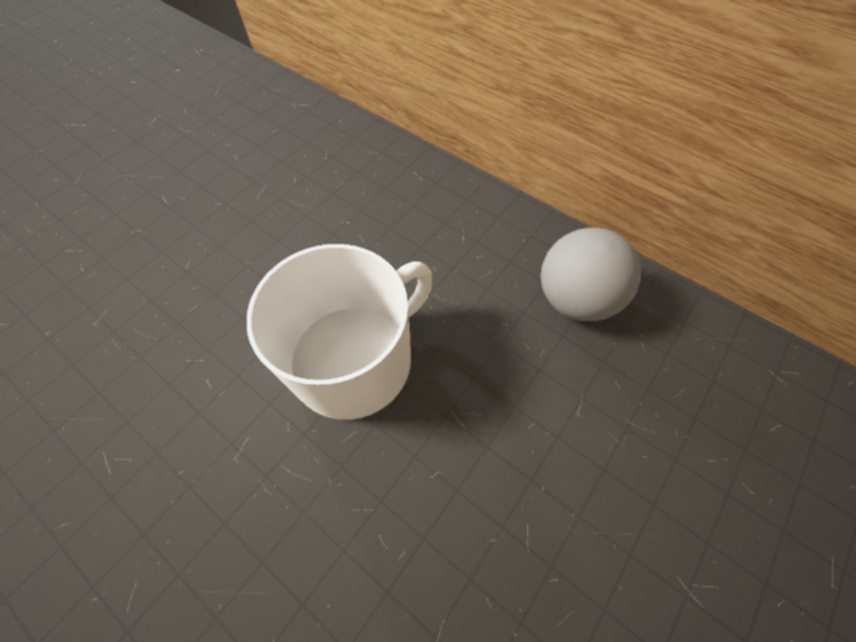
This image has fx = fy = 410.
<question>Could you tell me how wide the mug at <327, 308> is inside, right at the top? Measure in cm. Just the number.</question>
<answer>8.6</answer>
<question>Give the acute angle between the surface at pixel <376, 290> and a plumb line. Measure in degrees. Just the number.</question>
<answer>1</answer>
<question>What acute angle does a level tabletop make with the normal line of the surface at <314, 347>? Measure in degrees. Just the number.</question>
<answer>90</answer>
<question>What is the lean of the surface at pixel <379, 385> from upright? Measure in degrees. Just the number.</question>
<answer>1</answer>
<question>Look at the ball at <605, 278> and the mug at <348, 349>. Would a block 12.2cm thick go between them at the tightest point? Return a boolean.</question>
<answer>False</answer>
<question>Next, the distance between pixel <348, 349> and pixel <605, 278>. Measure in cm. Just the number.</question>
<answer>18.4</answer>
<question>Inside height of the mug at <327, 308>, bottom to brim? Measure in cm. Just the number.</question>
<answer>7.5</answer>
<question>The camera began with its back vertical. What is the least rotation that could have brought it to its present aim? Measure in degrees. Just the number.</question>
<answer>62</answer>
